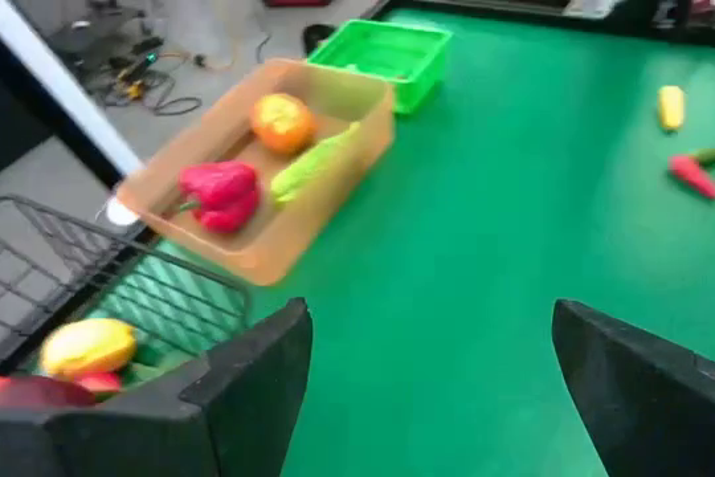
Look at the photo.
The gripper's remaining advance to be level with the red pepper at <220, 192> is 30 cm.
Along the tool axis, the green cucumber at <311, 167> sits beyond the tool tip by 33 cm.
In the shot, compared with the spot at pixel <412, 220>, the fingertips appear lower.
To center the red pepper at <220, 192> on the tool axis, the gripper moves 18 cm to the left and 4 cm down.
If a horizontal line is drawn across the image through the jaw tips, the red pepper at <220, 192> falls above it.
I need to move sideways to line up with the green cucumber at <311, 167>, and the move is 9 cm to the left.
